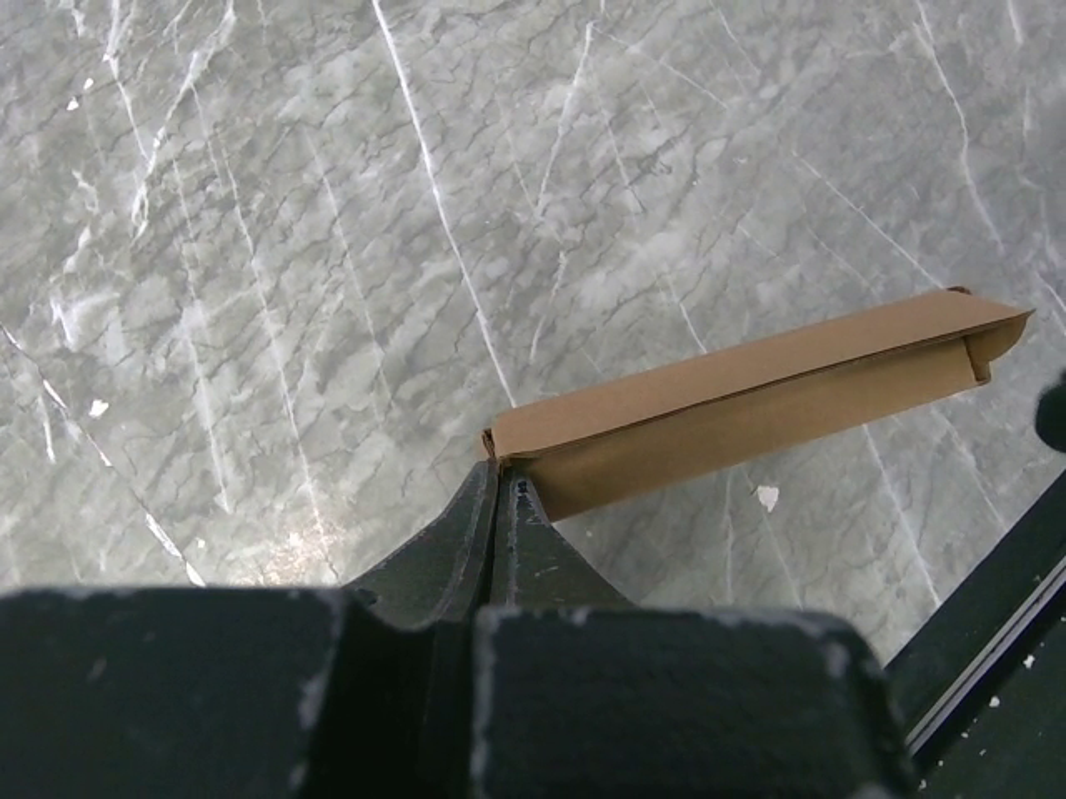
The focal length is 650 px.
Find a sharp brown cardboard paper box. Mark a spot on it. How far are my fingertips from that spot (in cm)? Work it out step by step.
Where the fingertips would meet: at (504, 481), depth: about 14.9 cm
Sharp brown cardboard paper box: at (602, 445), depth: about 14.8 cm
Ahead = object depth - fingertip depth = 14.8 - 14.9 = -0.1 cm
Right of the fingertips: about 2.2 cm
Down from the fingertips: about -0.8 cm
Total distance = sqrt(ahead^2 + right^2 + down^2) = sqrt((-0.1)^2 + 2.2^2 + (-0.8)^2) = 2.3 cm
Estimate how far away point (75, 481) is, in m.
0.223
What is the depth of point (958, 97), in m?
0.282
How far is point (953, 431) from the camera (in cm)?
25.2
